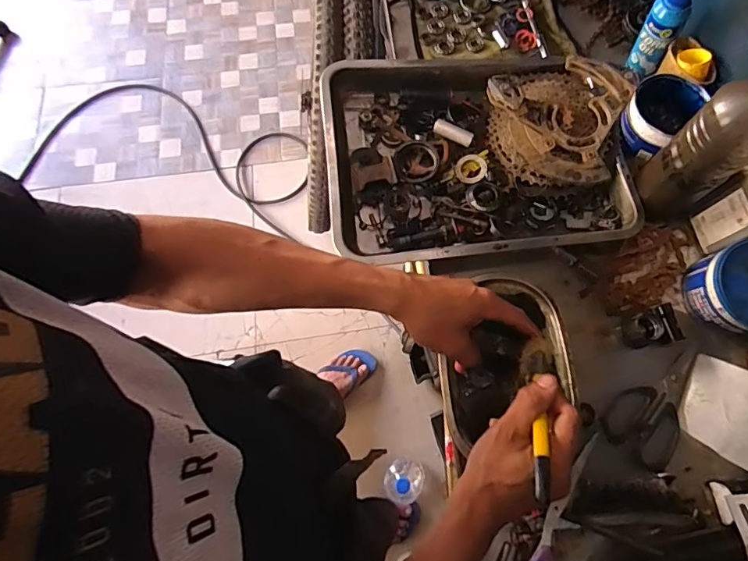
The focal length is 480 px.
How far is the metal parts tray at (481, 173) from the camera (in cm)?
63.3
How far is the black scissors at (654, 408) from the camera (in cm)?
57.9
